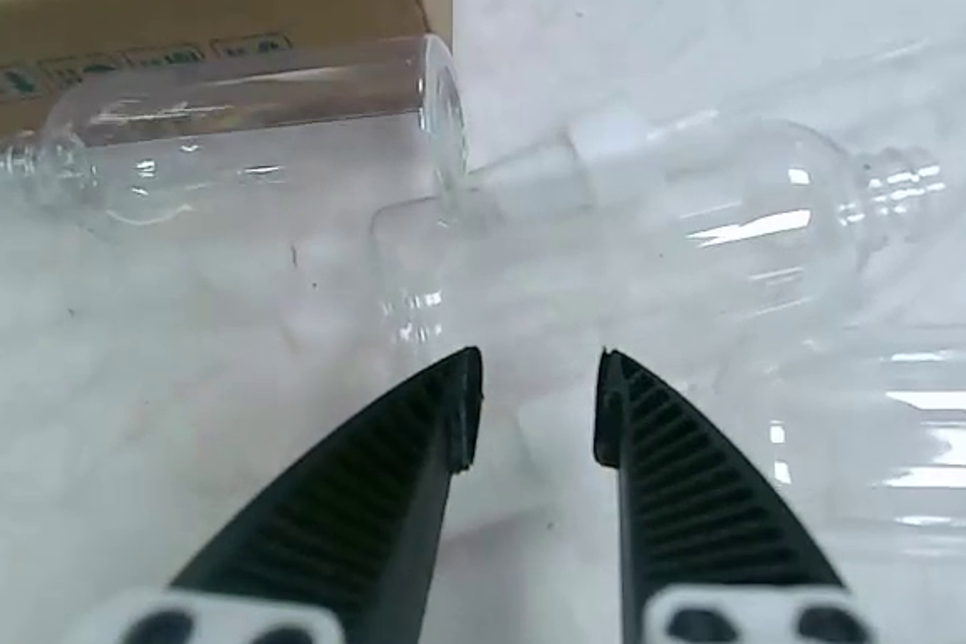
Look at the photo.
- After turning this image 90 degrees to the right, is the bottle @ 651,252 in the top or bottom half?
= bottom
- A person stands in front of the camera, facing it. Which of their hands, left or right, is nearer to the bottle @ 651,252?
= left
